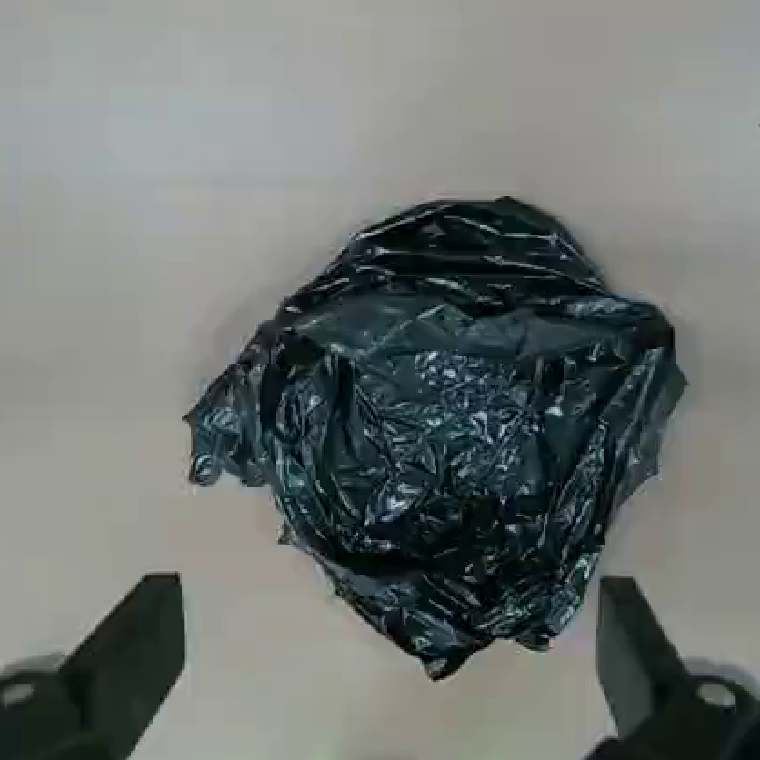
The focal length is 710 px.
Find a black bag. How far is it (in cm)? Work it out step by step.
Position in the image: (451, 408)
Edge pixels: (329, 576), (590, 261)
Span in the image = sqrt((590 - 329)**2 + (576 - 261)**2) = 409 px
Real span ~ 33.5 cm
Distance from the camera = focal length * real span / span in the image = 710 * 33.5 / 409 = 58.2 cm
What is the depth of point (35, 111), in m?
0.553
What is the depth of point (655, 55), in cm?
54.2
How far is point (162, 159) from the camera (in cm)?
56.1
